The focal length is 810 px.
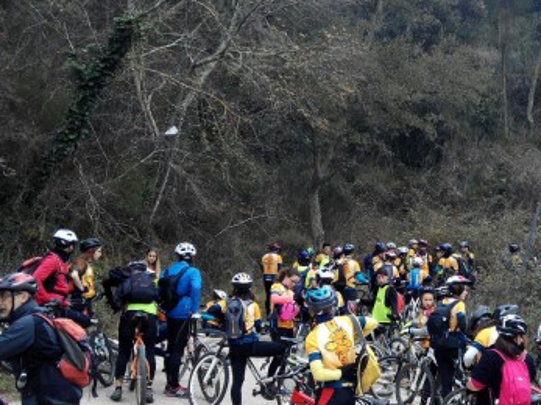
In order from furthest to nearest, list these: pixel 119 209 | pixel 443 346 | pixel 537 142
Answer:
pixel 537 142 → pixel 119 209 → pixel 443 346

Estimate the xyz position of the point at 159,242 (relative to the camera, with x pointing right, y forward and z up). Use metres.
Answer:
(-3.03, 22.85, -1.11)

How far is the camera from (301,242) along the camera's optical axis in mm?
29703

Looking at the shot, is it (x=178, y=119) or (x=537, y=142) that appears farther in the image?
(x=537, y=142)

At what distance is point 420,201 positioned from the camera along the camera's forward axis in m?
34.6

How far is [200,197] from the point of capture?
22.7m

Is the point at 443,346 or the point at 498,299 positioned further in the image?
the point at 498,299

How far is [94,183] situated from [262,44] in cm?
596

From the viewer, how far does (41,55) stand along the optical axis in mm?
20768

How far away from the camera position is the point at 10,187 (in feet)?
63.6

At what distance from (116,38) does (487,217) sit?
2062 cm

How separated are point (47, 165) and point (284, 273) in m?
7.89

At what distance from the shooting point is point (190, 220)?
23884mm

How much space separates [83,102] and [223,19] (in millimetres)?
5794

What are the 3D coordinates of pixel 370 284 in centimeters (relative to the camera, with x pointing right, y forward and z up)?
(224, 1807, -184)

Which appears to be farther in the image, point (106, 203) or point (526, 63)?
point (526, 63)

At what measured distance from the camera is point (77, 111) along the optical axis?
1857cm

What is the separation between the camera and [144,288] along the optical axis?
1040 cm

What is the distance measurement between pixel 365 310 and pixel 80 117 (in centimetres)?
772

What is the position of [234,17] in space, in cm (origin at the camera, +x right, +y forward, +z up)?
(-92, 2187, 485)

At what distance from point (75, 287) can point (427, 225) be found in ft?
77.6

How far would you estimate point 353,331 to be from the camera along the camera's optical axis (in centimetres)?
690

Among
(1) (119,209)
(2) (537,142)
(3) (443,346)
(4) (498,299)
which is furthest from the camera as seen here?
(2) (537,142)
